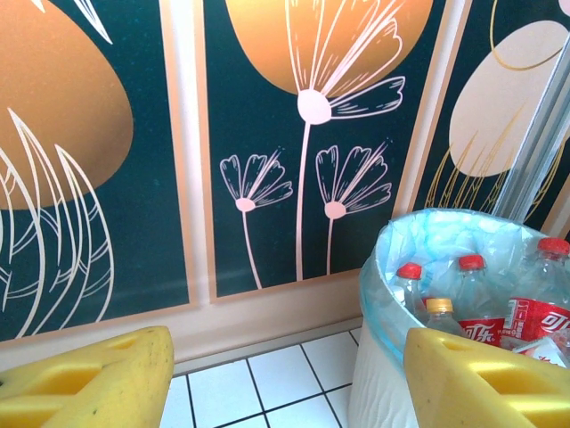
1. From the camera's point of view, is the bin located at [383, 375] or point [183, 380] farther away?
It's point [183, 380].
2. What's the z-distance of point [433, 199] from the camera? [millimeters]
Its depth is about 627 mm.
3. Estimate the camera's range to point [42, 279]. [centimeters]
The depth is 44.5 cm.
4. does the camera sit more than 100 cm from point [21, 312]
no
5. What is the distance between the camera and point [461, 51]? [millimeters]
Estimated at 492 mm.
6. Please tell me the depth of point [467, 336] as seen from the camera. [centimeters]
Its depth is about 42.6 cm.
